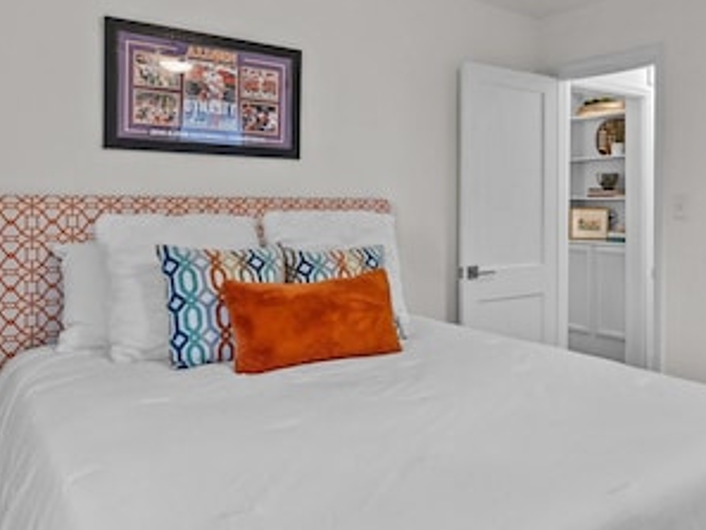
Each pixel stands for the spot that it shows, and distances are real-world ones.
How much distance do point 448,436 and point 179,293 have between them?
3.98ft

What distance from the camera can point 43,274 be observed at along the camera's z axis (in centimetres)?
276

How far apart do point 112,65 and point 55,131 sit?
0.33 m

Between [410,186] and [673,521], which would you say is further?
[410,186]

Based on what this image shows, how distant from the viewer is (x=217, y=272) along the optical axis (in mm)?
2498

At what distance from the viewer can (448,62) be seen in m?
3.72

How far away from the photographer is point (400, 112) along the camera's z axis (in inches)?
141

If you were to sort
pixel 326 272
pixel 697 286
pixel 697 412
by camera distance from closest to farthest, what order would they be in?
1. pixel 697 412
2. pixel 326 272
3. pixel 697 286

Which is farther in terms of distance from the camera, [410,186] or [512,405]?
[410,186]

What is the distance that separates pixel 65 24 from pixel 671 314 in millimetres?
3022

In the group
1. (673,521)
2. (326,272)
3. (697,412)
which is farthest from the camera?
(326,272)

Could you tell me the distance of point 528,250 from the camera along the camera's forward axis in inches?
155

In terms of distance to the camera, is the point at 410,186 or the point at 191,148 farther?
the point at 410,186

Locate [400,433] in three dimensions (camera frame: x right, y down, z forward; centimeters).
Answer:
(12, 39, 160)

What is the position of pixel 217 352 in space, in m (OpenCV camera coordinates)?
(-0.42, 0.29, 2.42)

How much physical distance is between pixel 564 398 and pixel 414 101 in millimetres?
2247

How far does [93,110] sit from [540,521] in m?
2.43

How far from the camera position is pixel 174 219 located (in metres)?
2.79

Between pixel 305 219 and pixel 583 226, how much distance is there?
3.30 m

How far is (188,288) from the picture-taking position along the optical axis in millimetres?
2443

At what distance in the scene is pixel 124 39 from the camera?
2.89 metres

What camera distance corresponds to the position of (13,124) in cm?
278

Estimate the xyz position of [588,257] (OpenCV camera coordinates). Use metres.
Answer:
(1.99, -0.06, 5.34)
